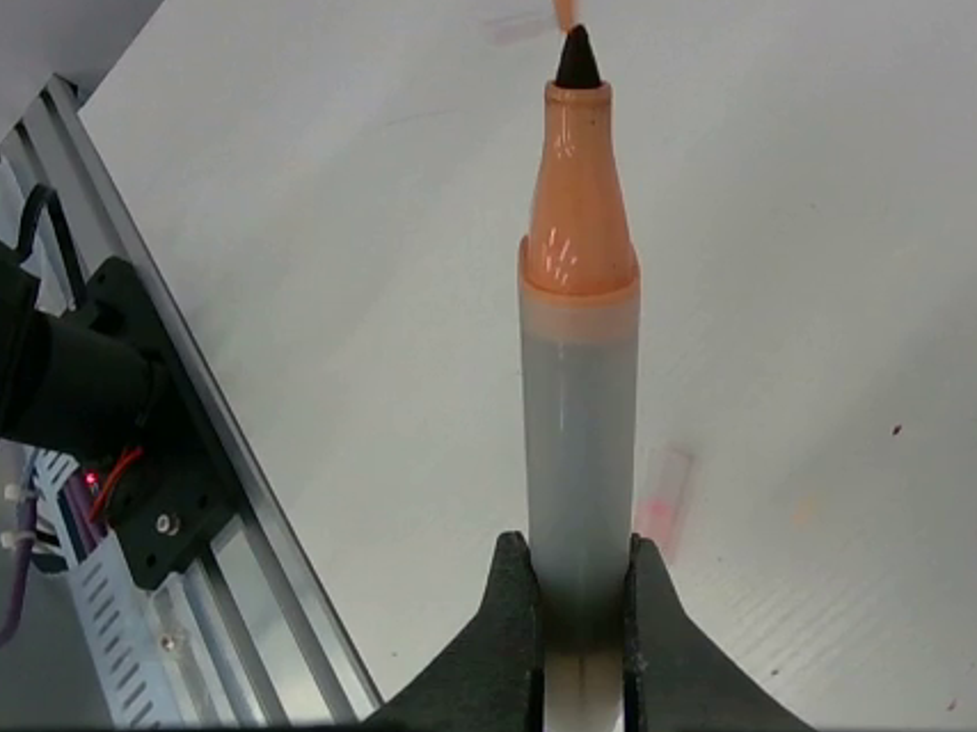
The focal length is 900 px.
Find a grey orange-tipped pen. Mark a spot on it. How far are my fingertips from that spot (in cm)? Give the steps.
Where the fingertips would meet: pixel (590, 563), depth ≈ 14.9 cm
Grey orange-tipped pen: pixel (577, 259), depth ≈ 9.5 cm
Forward = object depth - fingertip depth = 9.5 - 14.9 = -5.4 cm
Right of the fingertips ≈ -0.1 cm
Down from the fingertips ≈ -4.0 cm
Total distance = sqrt(forward^2 + right^2 + down^2) = sqrt((-5.4)^2 + (-0.1)^2 + (-4.0)^2) = 6.7 cm
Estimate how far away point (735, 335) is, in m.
0.311
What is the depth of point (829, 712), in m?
0.265
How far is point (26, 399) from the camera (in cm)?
38.9
